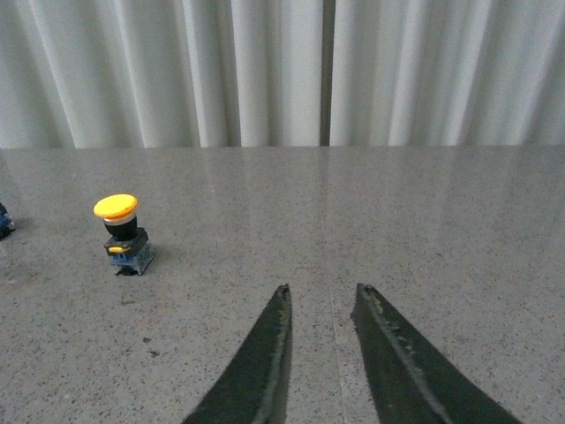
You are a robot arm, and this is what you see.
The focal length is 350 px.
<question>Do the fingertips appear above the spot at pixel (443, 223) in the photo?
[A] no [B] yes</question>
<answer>[A]</answer>
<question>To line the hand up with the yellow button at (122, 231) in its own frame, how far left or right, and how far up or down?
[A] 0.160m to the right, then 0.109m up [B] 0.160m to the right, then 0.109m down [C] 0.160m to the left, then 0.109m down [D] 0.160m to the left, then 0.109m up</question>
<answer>[C]</answer>
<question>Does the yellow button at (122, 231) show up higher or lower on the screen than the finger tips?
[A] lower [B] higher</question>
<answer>[B]</answer>
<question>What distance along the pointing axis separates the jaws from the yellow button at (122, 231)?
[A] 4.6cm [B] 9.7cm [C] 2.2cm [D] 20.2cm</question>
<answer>[D]</answer>
